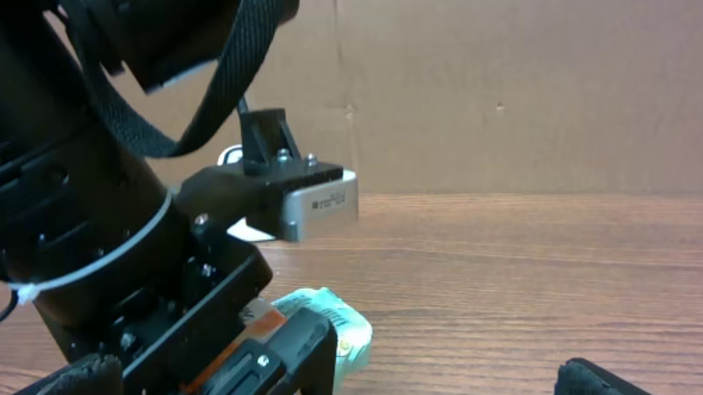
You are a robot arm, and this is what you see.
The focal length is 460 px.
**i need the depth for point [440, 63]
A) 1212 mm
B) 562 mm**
B)

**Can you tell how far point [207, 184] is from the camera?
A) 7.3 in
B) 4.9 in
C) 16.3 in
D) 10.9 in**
A)

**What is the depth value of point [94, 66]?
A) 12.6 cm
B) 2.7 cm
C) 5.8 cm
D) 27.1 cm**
A)

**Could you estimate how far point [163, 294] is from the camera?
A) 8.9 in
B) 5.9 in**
B)

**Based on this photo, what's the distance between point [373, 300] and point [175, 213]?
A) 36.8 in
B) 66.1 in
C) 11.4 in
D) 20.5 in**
C)

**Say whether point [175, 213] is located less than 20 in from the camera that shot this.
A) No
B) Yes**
B)

